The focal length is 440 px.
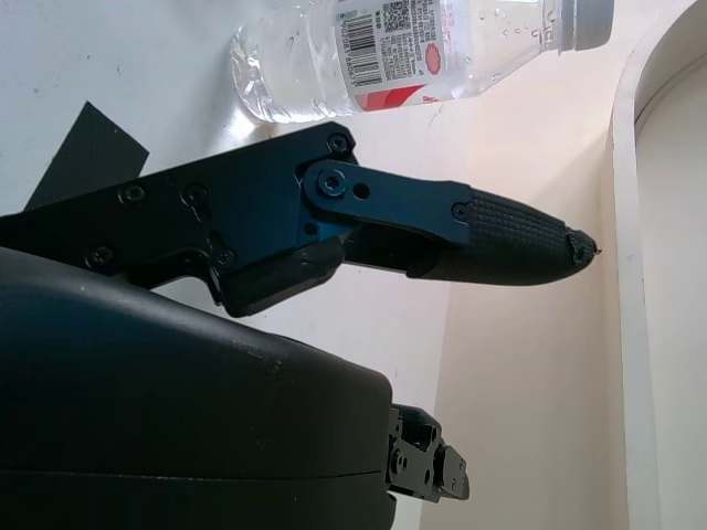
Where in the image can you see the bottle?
[410,50]

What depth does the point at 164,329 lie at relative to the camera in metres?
0.056
